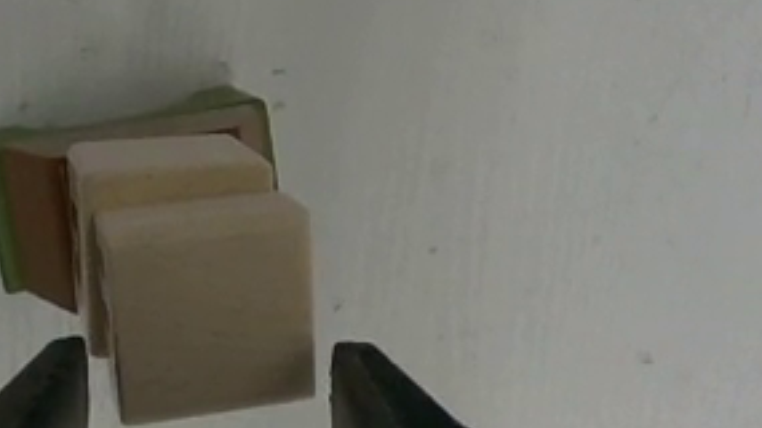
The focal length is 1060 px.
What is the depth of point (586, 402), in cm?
28.2
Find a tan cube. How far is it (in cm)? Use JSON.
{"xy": [212, 306], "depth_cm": 14.9}
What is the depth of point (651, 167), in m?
0.272
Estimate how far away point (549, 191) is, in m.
0.267
